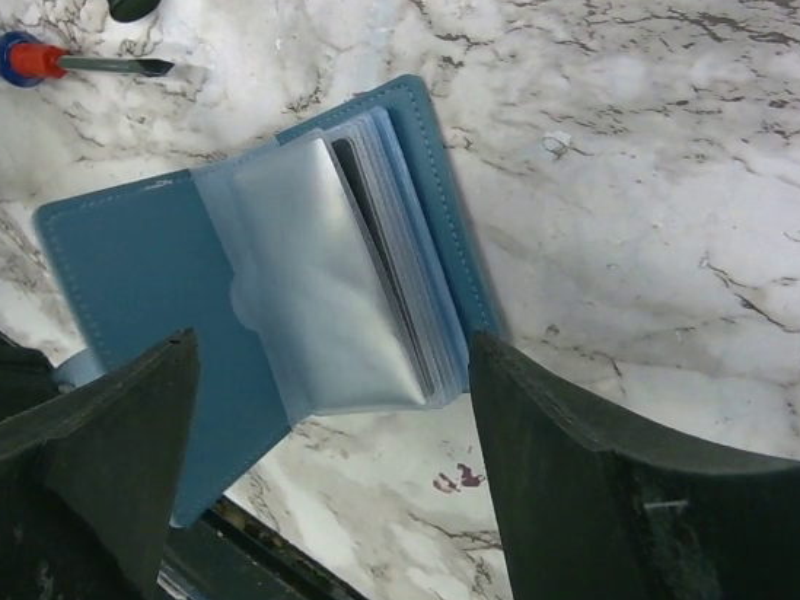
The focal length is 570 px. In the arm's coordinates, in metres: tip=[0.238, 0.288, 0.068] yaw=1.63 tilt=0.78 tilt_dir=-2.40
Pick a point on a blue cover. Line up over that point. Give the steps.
Blue cover: pixel (130, 280)
Going straight down, the gripper lands at: (393, 305)
Gap right in the image ≈ -0.070 m
Gap up in the image ≈ 0.009 m
Image right, in the arm's axes = (cos(yaw), sin(yaw)) = (cos(1.63), sin(1.63)) = (-0.059, 0.998)
Image up, in the arm's axes = (-sin(yaw), cos(yaw)) = (-0.998, -0.059)
Move = gap right · image right + gap up · image up = -0.070 · (-0.059, 0.998) + 0.009 · (-0.998, -0.059) = (-0.005, -0.070) m
Target = tip + move = (0.238, 0.288) + (-0.005, -0.070) = (0.233, 0.218) m
Distance to move = √((-0.005)² + (-0.070)²) = 0.070 m
Lined up before moving (within 0.02 m)? 0.070 ≥ 0.02, so no
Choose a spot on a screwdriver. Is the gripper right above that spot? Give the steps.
Screwdriver: pixel (15, 58)
Going straight down, the gripper lands at: (393, 305)
Gap right in the image ≈ -0.183 m
Gap up in the image ≈ 0.081 m
Image right, in the arm's axes = (cos(yaw), sin(yaw)) = (cos(1.63), sin(1.63)) = (-0.059, 0.998)
Image up, in the arm's axes = (-sin(yaw), cos(yaw)) = (-0.998, -0.059)
Move = gap right · image right + gap up · image up = -0.183 · (-0.059, 0.998) + 0.081 · (-0.998, -0.059) = (-0.070, -0.187) m
Target = tip + move = (0.238, 0.288) + (-0.070, -0.187) = (0.168, 0.101) m
Distance to move = √((-0.070)² + (-0.187)²) = 0.200 m
Lined up (within 0.02 m)? 0.200 ≥ 0.02, so no
